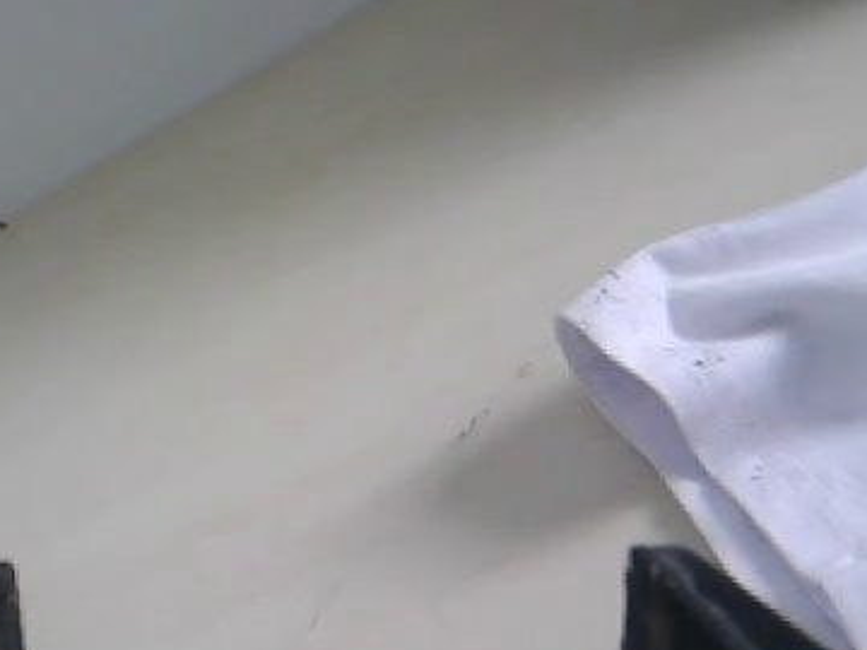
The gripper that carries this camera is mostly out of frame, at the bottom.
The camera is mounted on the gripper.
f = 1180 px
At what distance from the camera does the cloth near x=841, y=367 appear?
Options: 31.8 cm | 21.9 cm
31.8 cm
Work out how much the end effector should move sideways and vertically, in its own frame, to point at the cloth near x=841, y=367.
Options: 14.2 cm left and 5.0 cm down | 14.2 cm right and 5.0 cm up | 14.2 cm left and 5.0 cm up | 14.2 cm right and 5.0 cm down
14.2 cm right and 5.0 cm down
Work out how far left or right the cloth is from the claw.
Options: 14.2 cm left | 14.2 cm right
14.2 cm right
